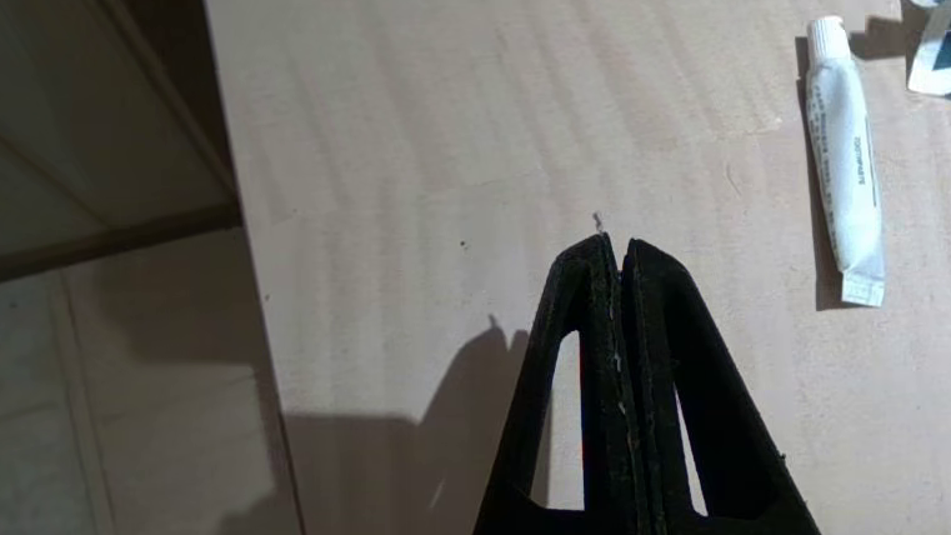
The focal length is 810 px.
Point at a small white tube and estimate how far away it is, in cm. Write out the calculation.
Position in the image: (844, 168)
Edges: (820, 17), (869, 307)
Apparent span = √((869 - 820)² + (307 - 17)²) = 294 px
True span ≈ 7.6 cm
Distance from the camera = focal length × true span / apparent span = 810 × 7.6 / 294 = 20.9 cm
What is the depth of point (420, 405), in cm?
18.0
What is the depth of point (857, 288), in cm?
19.8
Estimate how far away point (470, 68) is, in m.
0.20
